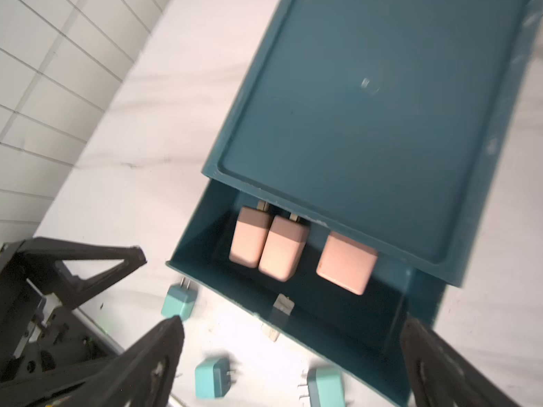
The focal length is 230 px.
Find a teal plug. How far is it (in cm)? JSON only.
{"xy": [180, 298], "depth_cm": 37.1}
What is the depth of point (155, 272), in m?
0.413
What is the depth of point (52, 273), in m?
0.156
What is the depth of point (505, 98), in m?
0.152
